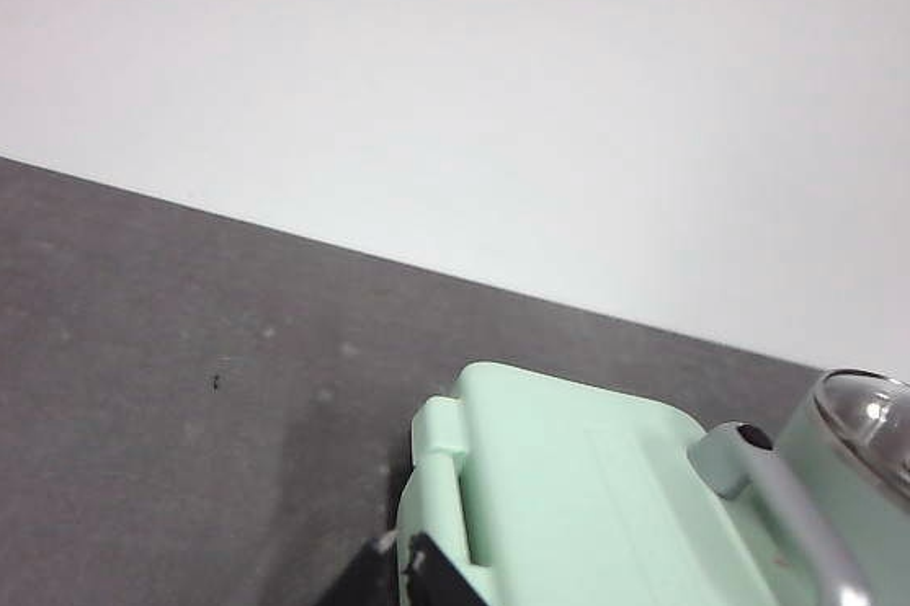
**Question:** Is the lid seen at (x=865, y=405) found on the right side of the jaws from the camera's view? Answer in JSON.
**Answer:** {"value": true}

**Question:** How much more must the gripper move forward for its fingers to be level with the lid seen at (x=865, y=405), in cm? Answer in JSON.
**Answer:** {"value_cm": 31}

